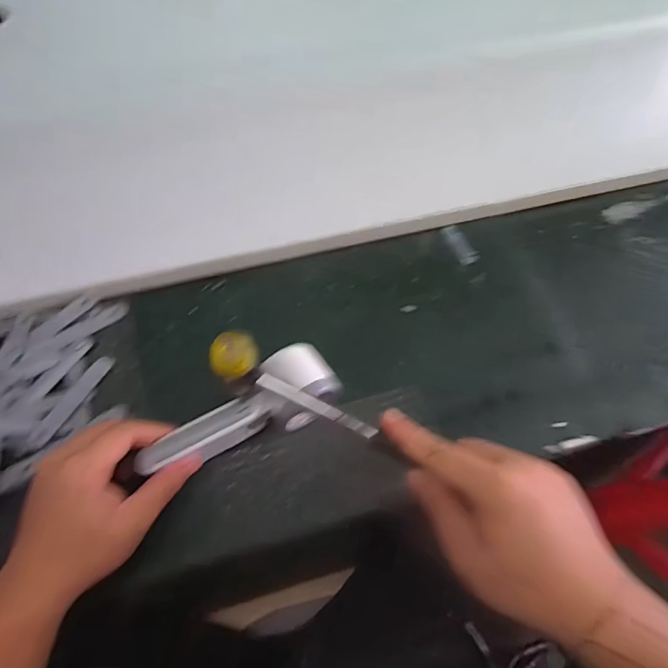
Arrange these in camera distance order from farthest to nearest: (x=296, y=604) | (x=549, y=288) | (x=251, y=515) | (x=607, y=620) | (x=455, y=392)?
(x=296, y=604) > (x=549, y=288) > (x=455, y=392) > (x=251, y=515) > (x=607, y=620)

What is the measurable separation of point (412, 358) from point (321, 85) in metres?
0.396

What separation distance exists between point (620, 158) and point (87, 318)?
0.670 meters

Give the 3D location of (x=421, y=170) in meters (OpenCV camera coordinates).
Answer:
(0.128, -0.240, 0.681)

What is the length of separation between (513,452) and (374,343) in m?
0.196

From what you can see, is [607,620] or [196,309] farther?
[196,309]

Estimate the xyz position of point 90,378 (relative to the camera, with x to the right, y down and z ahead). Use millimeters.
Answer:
(-226, 42, 430)

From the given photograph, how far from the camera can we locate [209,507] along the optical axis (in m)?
0.381

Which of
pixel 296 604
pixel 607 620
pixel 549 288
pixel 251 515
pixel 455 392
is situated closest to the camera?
pixel 607 620

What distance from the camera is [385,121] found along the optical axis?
0.655 m

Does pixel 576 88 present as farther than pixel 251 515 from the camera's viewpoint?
Yes

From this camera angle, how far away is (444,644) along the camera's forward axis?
46.5 cm

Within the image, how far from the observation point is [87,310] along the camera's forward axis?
1.495 ft

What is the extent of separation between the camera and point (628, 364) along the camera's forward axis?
459 millimetres

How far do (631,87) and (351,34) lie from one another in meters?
0.368

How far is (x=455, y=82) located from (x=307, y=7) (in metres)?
0.220

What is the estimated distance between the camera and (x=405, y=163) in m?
0.677

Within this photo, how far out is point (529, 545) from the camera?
266 millimetres

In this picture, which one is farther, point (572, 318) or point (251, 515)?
point (572, 318)

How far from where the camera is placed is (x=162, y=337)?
1.484ft

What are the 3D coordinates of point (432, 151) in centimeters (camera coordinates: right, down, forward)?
(14.3, -26.6, 67.4)

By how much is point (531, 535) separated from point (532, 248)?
353 millimetres

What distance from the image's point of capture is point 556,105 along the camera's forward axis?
2.052ft
